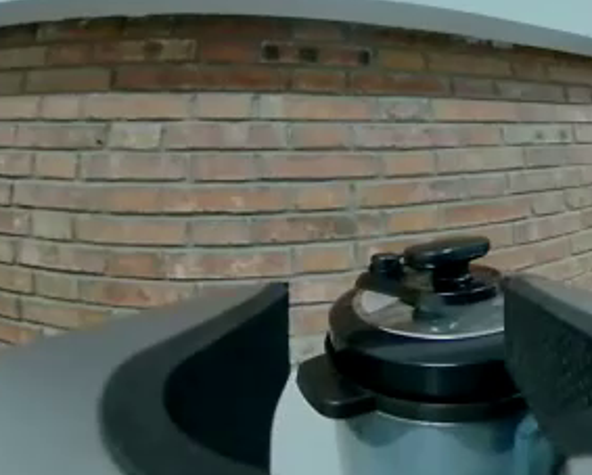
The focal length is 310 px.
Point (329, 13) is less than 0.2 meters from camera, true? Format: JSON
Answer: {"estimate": false}
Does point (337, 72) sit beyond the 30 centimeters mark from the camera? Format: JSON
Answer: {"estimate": true}
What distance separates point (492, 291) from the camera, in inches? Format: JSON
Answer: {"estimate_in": 10.6}
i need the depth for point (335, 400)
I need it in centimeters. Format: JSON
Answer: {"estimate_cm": 23.6}
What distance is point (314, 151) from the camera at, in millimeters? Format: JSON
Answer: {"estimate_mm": 601}
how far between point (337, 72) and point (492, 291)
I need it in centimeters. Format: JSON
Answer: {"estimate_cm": 51.1}
